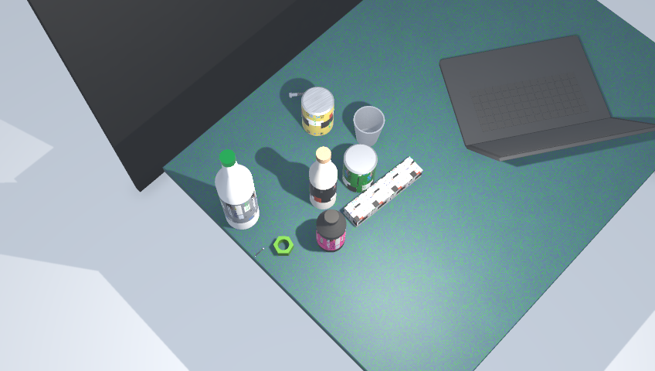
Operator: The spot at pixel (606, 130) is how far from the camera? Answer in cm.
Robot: 161 cm.
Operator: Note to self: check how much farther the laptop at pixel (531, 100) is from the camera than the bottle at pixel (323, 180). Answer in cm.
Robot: 24 cm.
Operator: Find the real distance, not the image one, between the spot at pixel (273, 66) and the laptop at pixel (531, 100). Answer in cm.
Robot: 96 cm.
